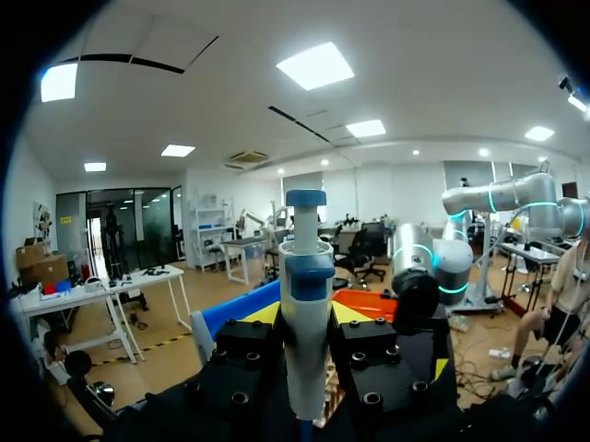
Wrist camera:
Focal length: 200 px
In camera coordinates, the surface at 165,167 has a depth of 373cm.
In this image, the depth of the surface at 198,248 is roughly 416cm.
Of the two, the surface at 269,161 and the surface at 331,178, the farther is the surface at 331,178.
